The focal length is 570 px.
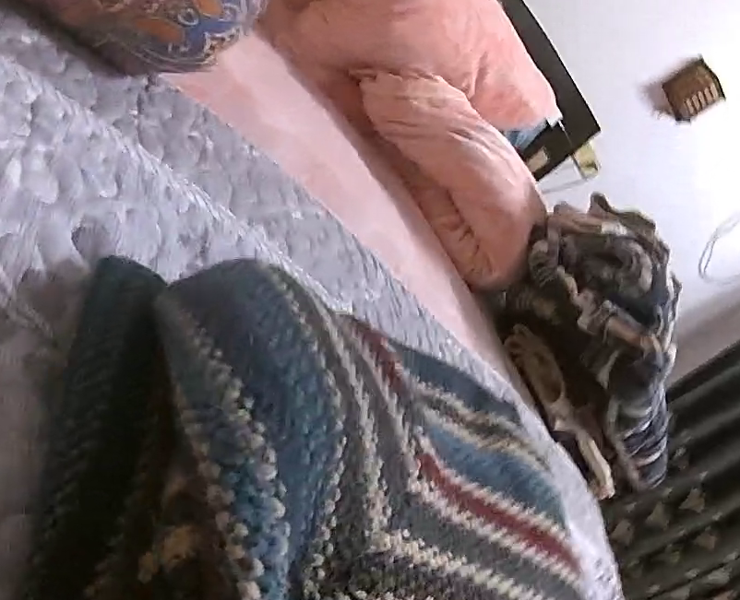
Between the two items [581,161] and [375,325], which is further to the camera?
[581,161]

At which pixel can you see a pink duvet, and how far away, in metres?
(438, 83), 0.857 metres

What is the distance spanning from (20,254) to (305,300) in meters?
0.104

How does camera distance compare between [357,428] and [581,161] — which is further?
[581,161]

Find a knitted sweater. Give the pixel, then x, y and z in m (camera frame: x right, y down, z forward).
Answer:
(410, 471), at (0.013, 0.050, 0.165)

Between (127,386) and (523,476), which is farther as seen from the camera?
(523,476)

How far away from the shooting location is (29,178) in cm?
20.1

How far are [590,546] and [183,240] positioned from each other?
723 mm

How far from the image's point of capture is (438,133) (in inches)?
32.86

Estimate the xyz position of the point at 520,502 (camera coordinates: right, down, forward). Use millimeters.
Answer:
(65, 78, 216)

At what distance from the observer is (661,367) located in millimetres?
735

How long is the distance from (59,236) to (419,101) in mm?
719

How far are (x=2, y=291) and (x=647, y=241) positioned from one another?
0.883 m

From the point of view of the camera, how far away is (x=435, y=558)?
146 mm

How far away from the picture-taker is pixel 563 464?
2.660ft

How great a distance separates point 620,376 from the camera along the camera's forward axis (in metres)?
0.775

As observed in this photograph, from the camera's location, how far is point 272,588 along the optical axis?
0.305 ft

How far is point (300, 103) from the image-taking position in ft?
2.331

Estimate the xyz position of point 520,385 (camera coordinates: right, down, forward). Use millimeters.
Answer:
(232, 119, 840)
